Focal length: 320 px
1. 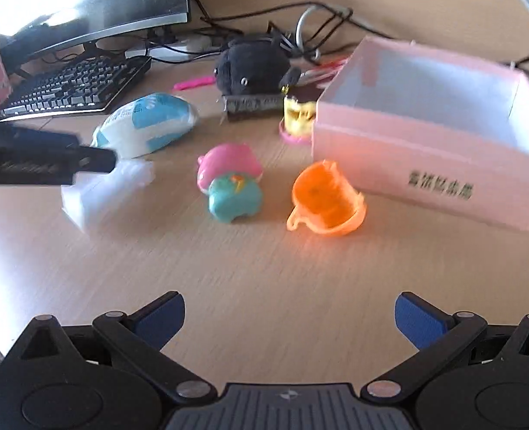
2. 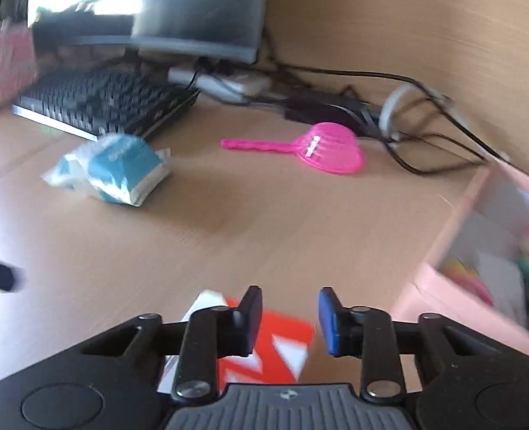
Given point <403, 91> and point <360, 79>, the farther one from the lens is point <360, 79>.
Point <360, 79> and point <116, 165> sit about 0.326 m from each other.
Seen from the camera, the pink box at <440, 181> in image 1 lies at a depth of 0.206 m.
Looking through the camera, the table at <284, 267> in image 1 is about 0.207 m away.
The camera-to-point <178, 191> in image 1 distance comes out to 0.272 m.
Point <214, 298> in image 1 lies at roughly 0.198 m from the camera.
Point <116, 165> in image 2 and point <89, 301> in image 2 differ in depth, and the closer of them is point <89, 301> in image 2.
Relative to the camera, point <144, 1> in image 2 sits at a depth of 0.388 m.
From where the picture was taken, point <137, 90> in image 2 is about 0.402 m away.
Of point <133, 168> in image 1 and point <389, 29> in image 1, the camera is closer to point <133, 168> in image 1.
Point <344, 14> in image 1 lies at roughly 0.388 m from the camera.
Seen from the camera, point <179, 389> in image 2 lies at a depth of 0.057 m.
